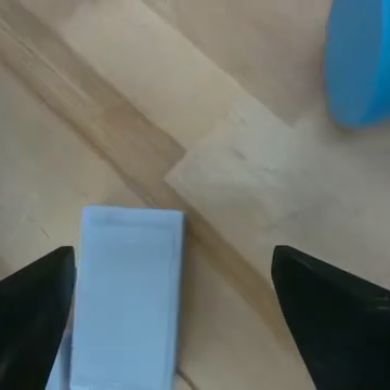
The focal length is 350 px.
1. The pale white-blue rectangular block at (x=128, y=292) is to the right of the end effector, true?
No.
